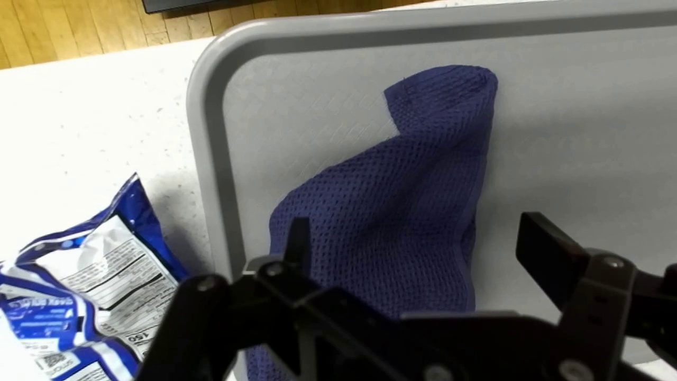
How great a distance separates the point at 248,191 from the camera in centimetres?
28.0

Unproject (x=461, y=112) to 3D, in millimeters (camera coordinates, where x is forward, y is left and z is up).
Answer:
(244, -76, 46)

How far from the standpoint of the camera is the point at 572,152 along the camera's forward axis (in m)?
0.302

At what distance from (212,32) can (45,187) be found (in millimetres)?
919

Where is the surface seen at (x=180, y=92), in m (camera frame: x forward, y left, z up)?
(0.260, 0.109, 0.063)

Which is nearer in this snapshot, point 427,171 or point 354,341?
point 354,341

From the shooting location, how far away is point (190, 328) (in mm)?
89

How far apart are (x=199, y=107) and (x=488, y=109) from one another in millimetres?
188

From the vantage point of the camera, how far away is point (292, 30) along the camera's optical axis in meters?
0.245

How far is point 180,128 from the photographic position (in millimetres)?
266

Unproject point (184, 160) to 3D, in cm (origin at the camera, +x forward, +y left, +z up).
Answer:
(27.2, 11.1, 1.8)

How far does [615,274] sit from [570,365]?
1.94 inches

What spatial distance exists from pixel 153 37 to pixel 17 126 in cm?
92.4

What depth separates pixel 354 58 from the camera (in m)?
0.265

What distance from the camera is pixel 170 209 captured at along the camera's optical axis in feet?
0.916

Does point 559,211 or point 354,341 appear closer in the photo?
point 354,341

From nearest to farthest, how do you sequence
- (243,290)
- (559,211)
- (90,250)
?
(243,290)
(90,250)
(559,211)

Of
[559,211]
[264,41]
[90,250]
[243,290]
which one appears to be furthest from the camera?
[559,211]

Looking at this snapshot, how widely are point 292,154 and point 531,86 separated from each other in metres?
0.182

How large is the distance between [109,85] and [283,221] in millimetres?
146

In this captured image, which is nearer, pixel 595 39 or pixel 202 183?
pixel 202 183

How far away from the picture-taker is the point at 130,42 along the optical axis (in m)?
1.044

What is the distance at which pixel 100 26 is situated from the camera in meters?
1.026
